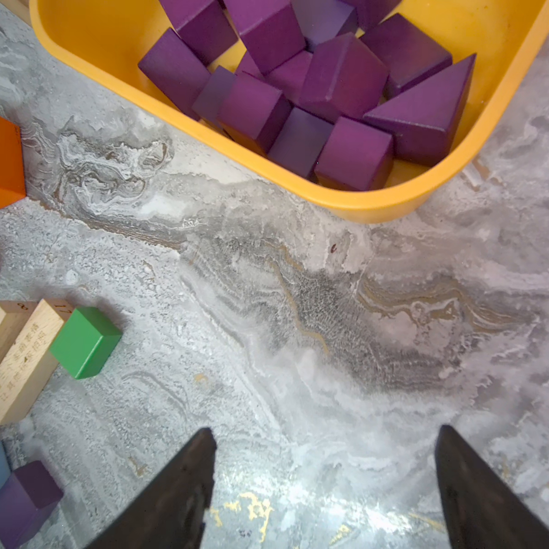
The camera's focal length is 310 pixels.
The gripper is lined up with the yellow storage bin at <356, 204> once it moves 1.2 centimeters to the right and 5.8 centimeters up.
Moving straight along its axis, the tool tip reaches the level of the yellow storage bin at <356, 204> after 4.5 centimeters.
